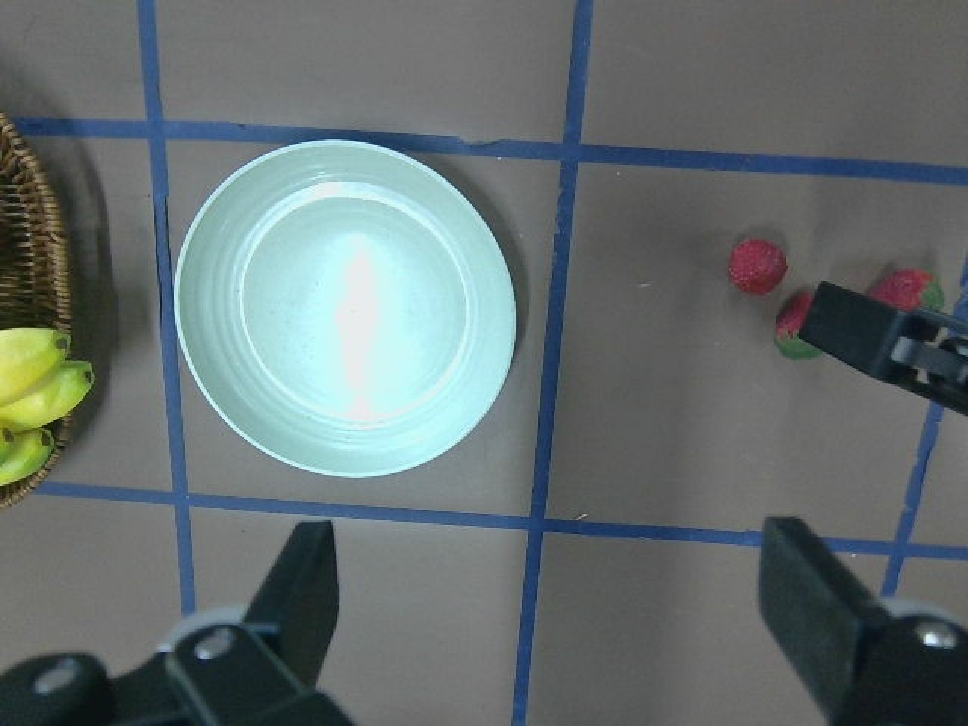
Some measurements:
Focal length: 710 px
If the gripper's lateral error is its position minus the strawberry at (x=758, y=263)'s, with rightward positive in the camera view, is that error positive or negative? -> negative
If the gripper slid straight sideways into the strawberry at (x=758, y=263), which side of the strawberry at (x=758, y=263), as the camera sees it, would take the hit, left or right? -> left
